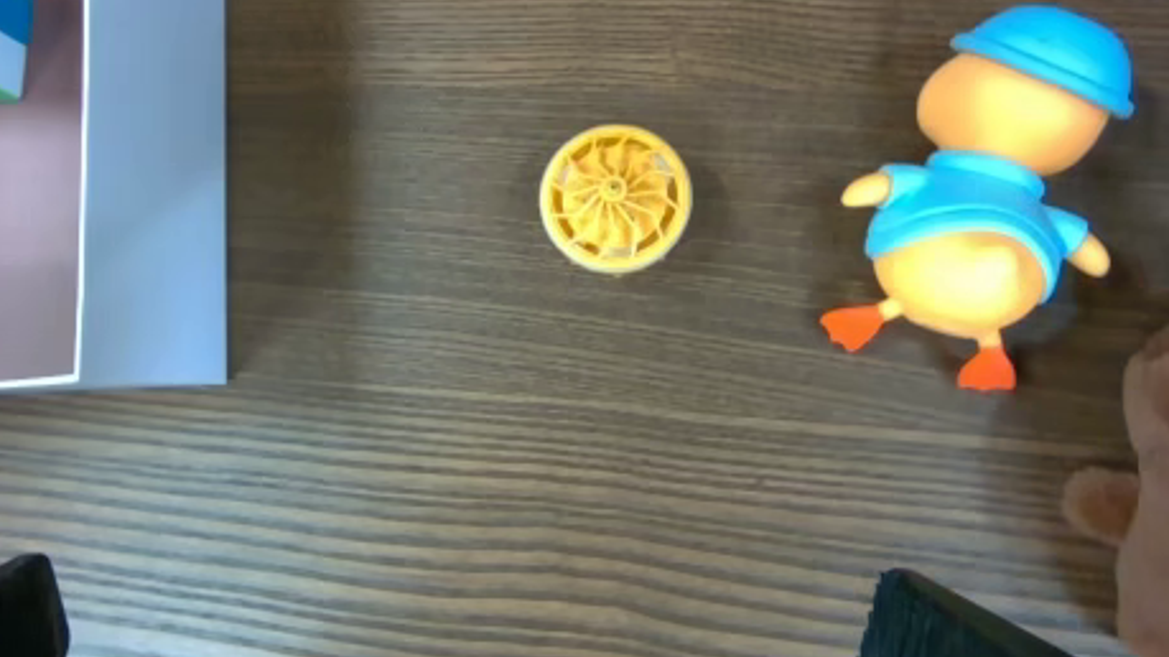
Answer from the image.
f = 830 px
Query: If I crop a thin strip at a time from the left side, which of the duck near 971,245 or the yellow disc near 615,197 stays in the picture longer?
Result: the duck
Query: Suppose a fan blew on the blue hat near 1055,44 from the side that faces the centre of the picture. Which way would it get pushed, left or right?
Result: right
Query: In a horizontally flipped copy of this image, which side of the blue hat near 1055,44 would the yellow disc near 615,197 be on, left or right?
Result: right
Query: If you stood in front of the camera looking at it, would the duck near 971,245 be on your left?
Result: yes
